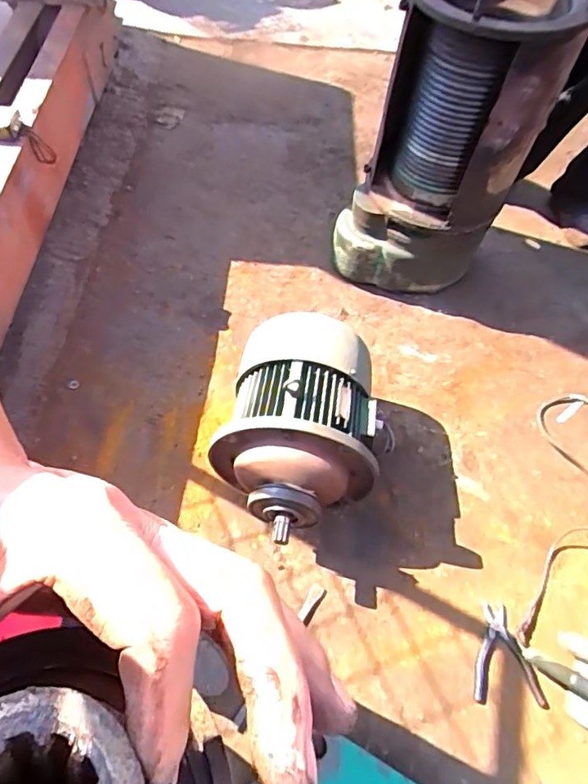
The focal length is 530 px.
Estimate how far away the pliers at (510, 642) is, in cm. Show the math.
Edge pixels: (486, 603), (486, 704)
Real size across the line of sight ≈ 21.4 cm
Apparent size = 704 - 603 = 101 px
Distance = focal length * real size / apparent size = 530 * 21.4 / 101 = 112.3 cm
